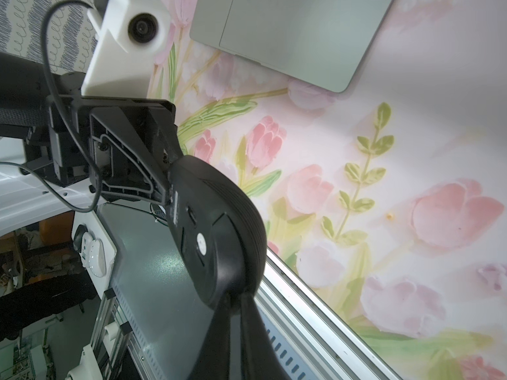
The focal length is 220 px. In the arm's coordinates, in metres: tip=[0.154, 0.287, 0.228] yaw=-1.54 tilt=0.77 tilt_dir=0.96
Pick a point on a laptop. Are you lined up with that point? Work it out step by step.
Laptop: at (307, 32)
Spot straight below the gripper: (345, 220)
Offset right in the picture ≈ -0.046 m
Offset up in the picture ≈ 0.221 m
Picture right, in the arm's axes = (cos(yaw), sin(yaw)) = (cos(-1.54), sin(-1.54)) = (0.031, -1.000)
Picture up, in the arm's axes = (-sin(yaw), cos(yaw)) = (1.000, 0.031)
Move = offset right × picture right + offset up × picture up = -0.046 × (0.031, -1.000) + 0.221 × (1.000, 0.031) = (0.220, 0.053) m
New position = tip + move = (0.154, 0.287) + (0.220, 0.053) = (0.374, 0.340) m
Distance to move = √(0.220² + 0.053²) = 0.226 m
Lined up (within 0.02 m)? 0.226 ≥ 0.02, so no
